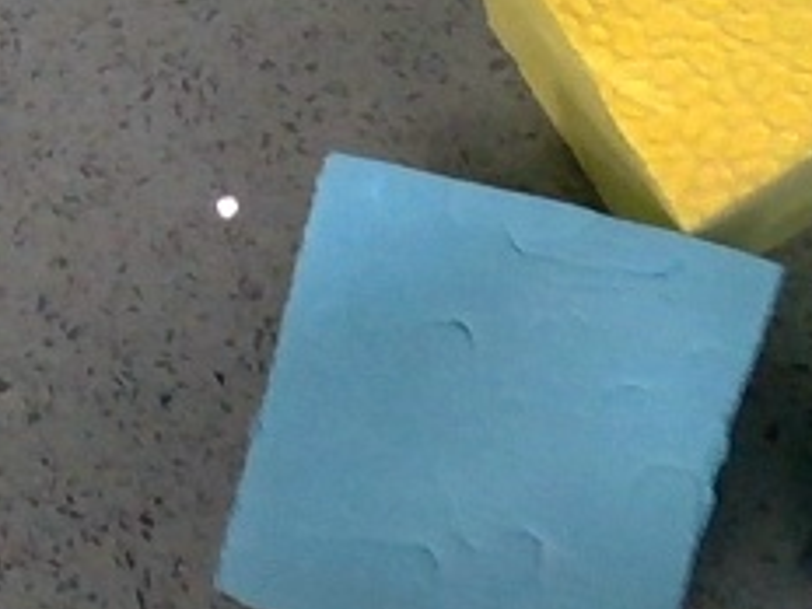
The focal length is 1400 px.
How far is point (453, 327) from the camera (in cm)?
17.6
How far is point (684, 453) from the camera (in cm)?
16.8
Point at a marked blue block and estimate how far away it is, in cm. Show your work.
Location: (509, 379)
Opposite edges: (274, 370), (711, 498)
Apparent span = sqrt((711 - 274)^2 + (498 - 370)^2) = 455 px
Physical span: about 5.7 cm
Distance = focal length * physical span / apparent span = 1400 * 5.7 / 455 = 17.5 cm
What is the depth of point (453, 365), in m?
0.176
